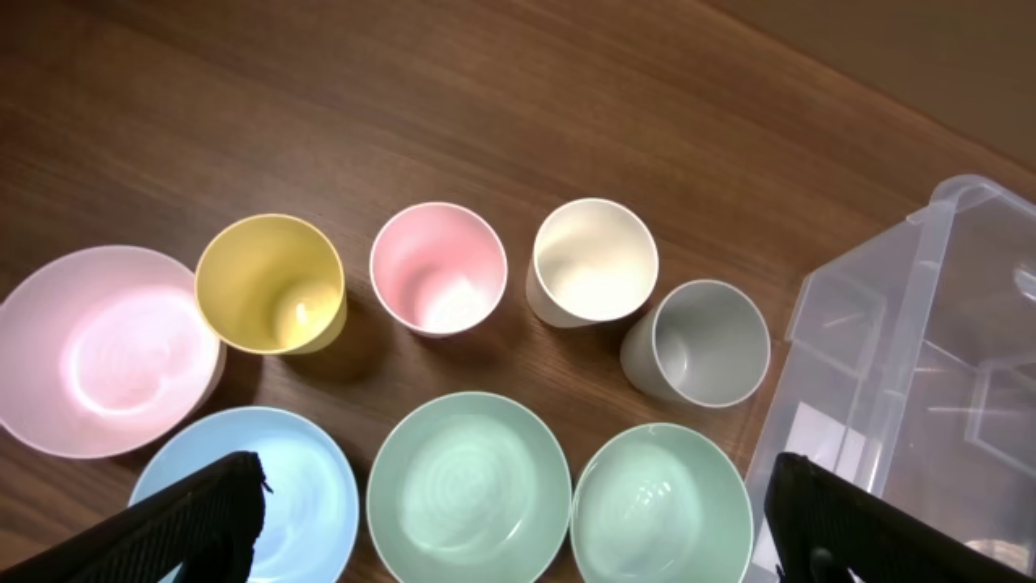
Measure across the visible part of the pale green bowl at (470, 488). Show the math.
True size ≈ 12.2 cm
Edges: (368, 487), (570, 487)
Size in pixels = 570 − 368 = 202 px
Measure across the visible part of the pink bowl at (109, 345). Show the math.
True size ≈ 12.6 cm
Edges: (111, 246), (111, 454)
Size in pixels = 454 − 246 = 208 px
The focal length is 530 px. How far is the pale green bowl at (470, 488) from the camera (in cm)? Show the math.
Distance = focal length × true size / size in pixels = 530 × 12.2 / 202 = 32.0 cm
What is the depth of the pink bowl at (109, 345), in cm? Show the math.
Distance = focal length × true size / size in pixels = 530 × 12.6 / 208 = 32.1 cm
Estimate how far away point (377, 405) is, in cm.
35.2
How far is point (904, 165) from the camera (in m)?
0.475
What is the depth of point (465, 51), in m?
0.429
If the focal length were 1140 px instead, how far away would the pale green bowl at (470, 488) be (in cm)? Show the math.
Distance = focal length × true size / size in pixels = 1140 × 12.2 / 202 = 68.9 cm
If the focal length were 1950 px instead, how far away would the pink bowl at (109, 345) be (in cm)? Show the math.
Distance = focal length × true size / size in pixels = 1950 × 12.6 / 208 = 118.1 cm
